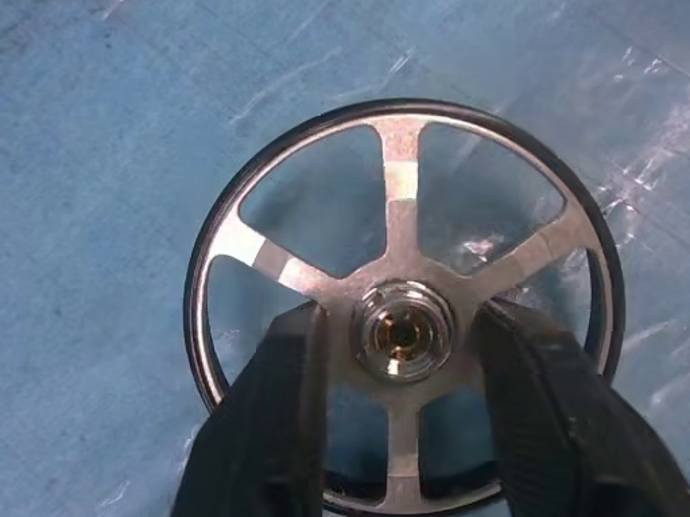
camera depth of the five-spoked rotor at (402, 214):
109 mm
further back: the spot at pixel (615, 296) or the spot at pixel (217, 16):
the spot at pixel (217, 16)
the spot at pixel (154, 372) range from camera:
136 mm
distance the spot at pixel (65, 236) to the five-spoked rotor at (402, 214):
98 mm
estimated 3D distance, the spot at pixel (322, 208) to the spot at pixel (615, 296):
70 mm
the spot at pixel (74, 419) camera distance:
139 mm
